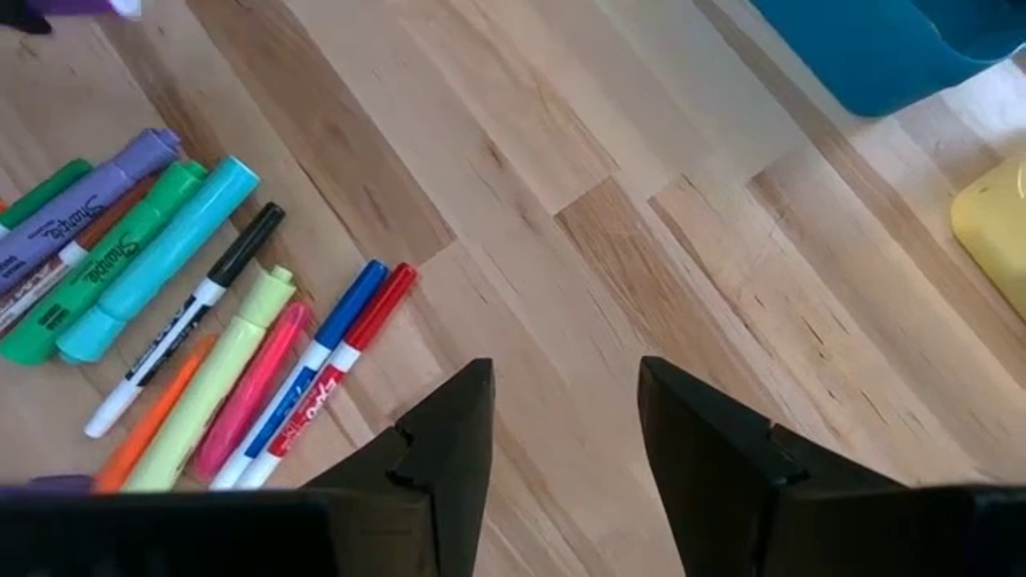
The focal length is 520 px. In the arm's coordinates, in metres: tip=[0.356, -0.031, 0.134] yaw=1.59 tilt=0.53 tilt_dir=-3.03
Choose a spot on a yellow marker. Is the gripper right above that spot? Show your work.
Yellow marker: at (157, 470)
Spot straight below the gripper: (557, 377)
Offset right in the picture ≈ -0.183 m
Offset up in the picture ≈ -0.043 m
Picture right, in the arm's axes = (cos(yaw), sin(yaw)) = (cos(1.59), sin(1.59)) = (-0.019, 1.000)
Picture up, in the arm's axes = (-sin(yaw), cos(yaw)) = (-1.000, -0.019)
Move = offset right * picture right + offset up * picture up = -0.183 * (-0.019, 1.000) + (-0.043) * (-1.000, -0.019) = (0.046, -0.182) m
Target = tip + move = (0.356, -0.031) + (0.046, -0.182) = (0.402, -0.213) m
Distance to move = sqrt(0.046^2 + (-0.182)^2) = 0.188 m
Lined up (within 0.02 m)? 0.188 >= 0.02, so no
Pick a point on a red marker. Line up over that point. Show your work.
Red marker: at (393, 290)
Spot straight below the gripper: (557, 377)
Offset right in the picture ≈ -0.080 m
Offset up in the picture ≈ 0.042 m
Picture right, in the arm's axes = (cos(yaw), sin(yaw)) = (cos(1.59), sin(1.59)) = (-0.019, 1.000)
Picture up, in the arm's axes = (-sin(yaw), cos(yaw)) = (-1.000, -0.019)
Move = offset right * picture right + offset up * picture up = -0.080 * (-0.019, 1.000) + 0.042 * (-1.000, -0.019) = (-0.040, -0.081) m
Target = tip + move = (0.356, -0.031) + (-0.040, -0.081) = (0.316, -0.112) m
Distance to move = sqrt((-0.040)^2 + (-0.081)^2) = 0.090 m
Lined up before moving (within 0.02 m)? 0.090 >= 0.02, so no
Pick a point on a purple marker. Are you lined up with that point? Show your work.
Purple marker: at (52, 226)
Spot straight below the gripper: (557, 377)
Offset right in the picture ≈ -0.247 m
Offset up in the picture ≈ 0.071 m
Picture right, in the arm's axes = (cos(yaw), sin(yaw)) = (cos(1.59), sin(1.59)) = (-0.019, 1.000)
Picture up, in the arm's axes = (-sin(yaw), cos(yaw)) = (-1.000, -0.019)
Move = offset right * picture right + offset up * picture up = -0.247 * (-0.019, 1.000) + 0.071 * (-1.000, -0.019) = (-0.066, -0.248) m
Target = tip + move = (0.356, -0.031) + (-0.066, -0.248) = (0.290, -0.279) m
Distance to move = sqrt((-0.066)^2 + (-0.248)^2) = 0.257 m
Lined up (within 0.02 m)? 0.257 >= 0.02, so no
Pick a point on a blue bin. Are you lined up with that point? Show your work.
Blue bin: at (888, 50)
Spot straight below the gripper: (557, 377)
Offset right in the picture ≈ 0.149 m
Offset up in the picture ≈ 0.145 m
Picture right, in the arm's axes = (cos(yaw), sin(yaw)) = (cos(1.59), sin(1.59)) = (-0.019, 1.000)
Picture up, in the arm's axes = (-sin(yaw), cos(yaw)) = (-1.000, -0.019)
Move = offset right * picture right + offset up * picture up = 0.149 * (-0.019, 1.000) + 0.145 * (-1.000, -0.019) = (-0.148, 0.146) m
Target = tip + move = (0.356, -0.031) + (-0.148, 0.146) = (0.208, 0.115) m
Distance to move = sqrt((-0.148)^2 + 0.146^2) = 0.208 m
Lined up (within 0.02 m)? 0.208 >= 0.02, so no
